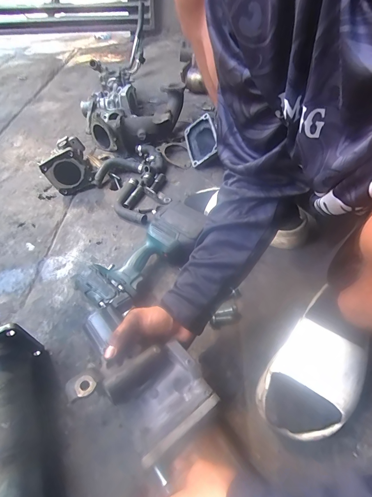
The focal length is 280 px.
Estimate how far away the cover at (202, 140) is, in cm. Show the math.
Edge pixels: (197, 119), (207, 166)
Real span ≈ 14.3 cm
Span in pixels = sqrt((207 - 197)^2 + (166 - 119)^2) = 48 px
Depth = focal length * real span / span in pixels = 280 * 14.3 / 48 = 83.4 cm
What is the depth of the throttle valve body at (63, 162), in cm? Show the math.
Edge pixels: (58, 140), (80, 191)
Real span ≈ 15.6 cm
Span in pixels = sqrt((80 - 58)^2 + (191 - 140)^2) = 56 px
Depth = focal length * real span / span in pixels = 280 * 15.6 / 56 = 78.0 cm
